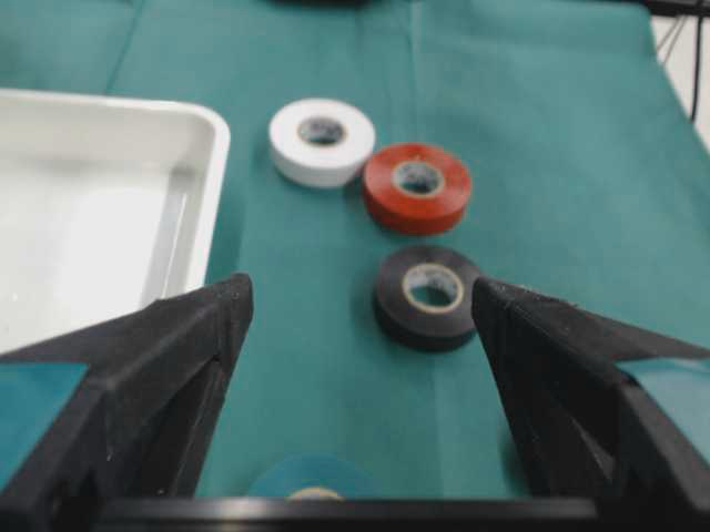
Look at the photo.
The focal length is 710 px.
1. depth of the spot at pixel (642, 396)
3.6 inches
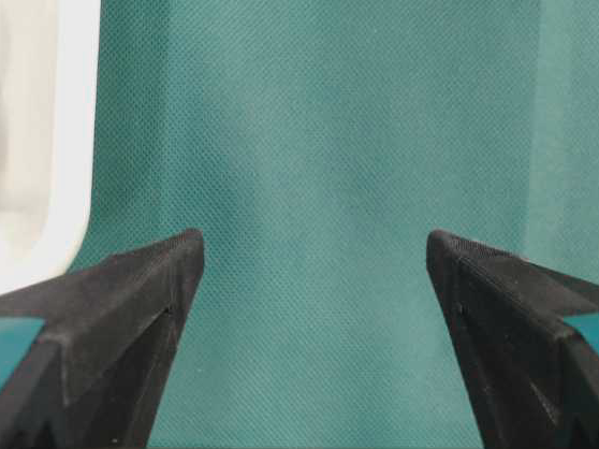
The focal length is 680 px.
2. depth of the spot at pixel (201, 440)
8.7 inches
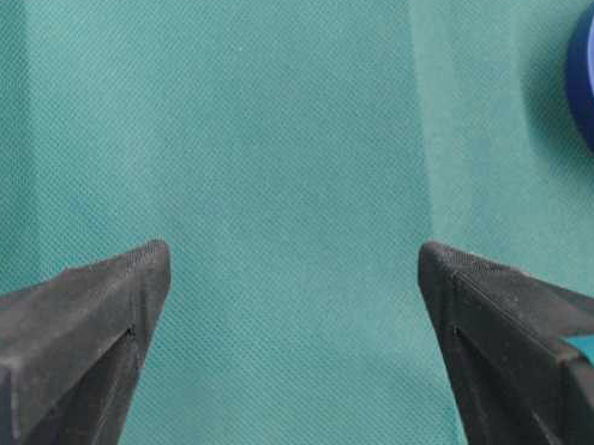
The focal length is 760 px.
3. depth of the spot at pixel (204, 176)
9.3 inches
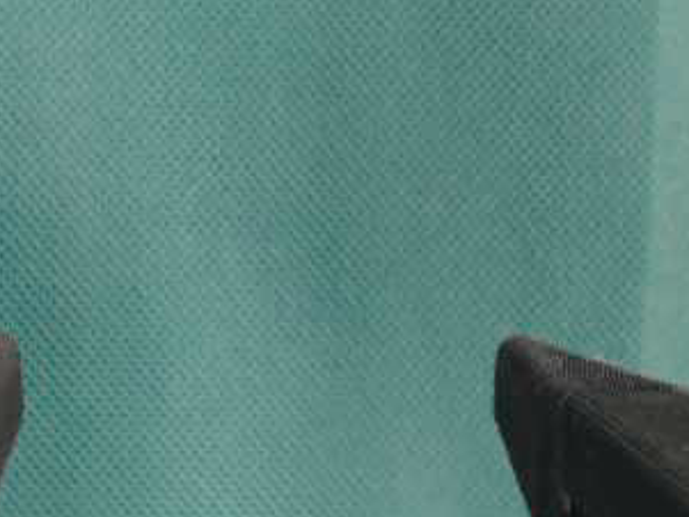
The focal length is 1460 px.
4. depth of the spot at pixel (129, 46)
8.5 inches
